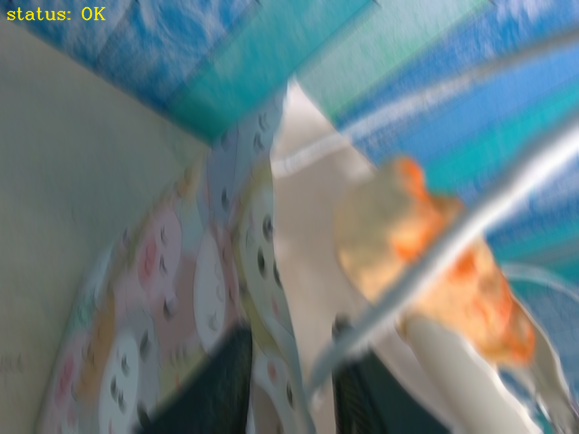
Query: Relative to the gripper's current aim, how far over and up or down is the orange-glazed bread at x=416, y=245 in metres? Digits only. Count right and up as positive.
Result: 0.044, 0.006
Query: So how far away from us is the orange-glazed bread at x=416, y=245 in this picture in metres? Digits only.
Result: 0.127
